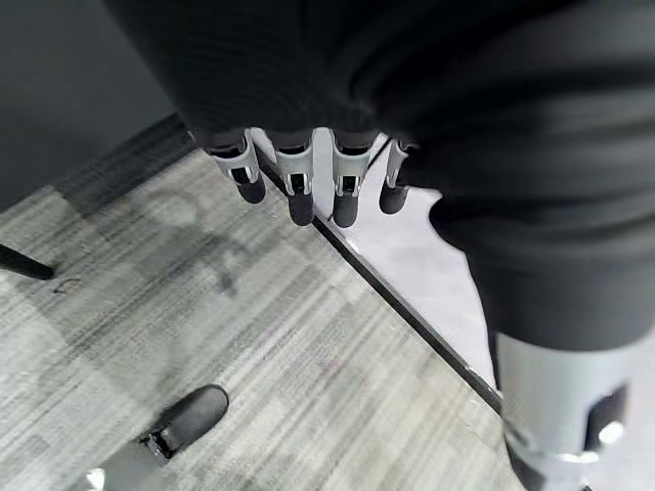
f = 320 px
[INFO] the spot at [210, 95] depth (from camera): 75 millimeters.
[INFO] closer to viewer the spot at [93, 330] vs the spot at [398, 357]: The spot at [93, 330].
[INFO] depth reading for the spot at [513, 161]: 50 millimeters.
[INFO] camera depth of the spot at [365, 397]: 641 millimeters.
[INFO] farthest of the spot at [375, 330] and the spot at [245, 410]: The spot at [375, 330].
[INFO] spatial distance the spot at [375, 330] to the spot at [93, 330]: 503 millimeters.
